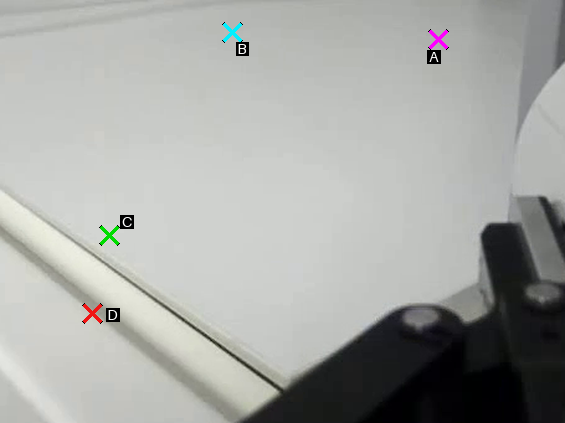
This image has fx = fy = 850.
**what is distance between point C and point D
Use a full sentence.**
The Euclidean distance from point C to point D measures 7.6 cm.

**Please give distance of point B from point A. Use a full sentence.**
Point B and point A are 17.7 cm apart.

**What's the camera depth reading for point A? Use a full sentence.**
From the lens, point A is about 72.1 cm away.

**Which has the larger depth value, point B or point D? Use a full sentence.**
Checking point B against point D, the farther from the camera turns out to be point B.

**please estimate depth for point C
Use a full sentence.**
The image puts point C at a depth of 38.0 cm.

